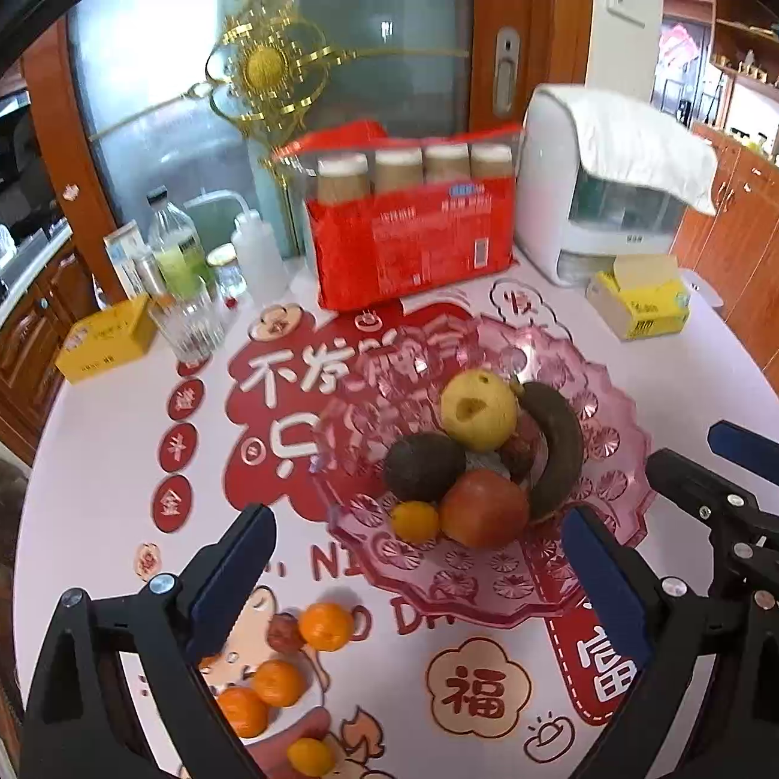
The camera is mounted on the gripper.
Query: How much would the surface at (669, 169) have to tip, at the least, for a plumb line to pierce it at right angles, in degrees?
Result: About 60 deg
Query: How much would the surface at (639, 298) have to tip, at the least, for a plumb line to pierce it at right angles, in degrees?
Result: About 16 deg
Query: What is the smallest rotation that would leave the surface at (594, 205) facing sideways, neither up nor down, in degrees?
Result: About 4 deg
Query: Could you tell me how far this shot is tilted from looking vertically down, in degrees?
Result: About 38 deg
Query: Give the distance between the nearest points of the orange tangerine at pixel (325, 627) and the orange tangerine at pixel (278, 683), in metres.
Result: About 0.023 metres
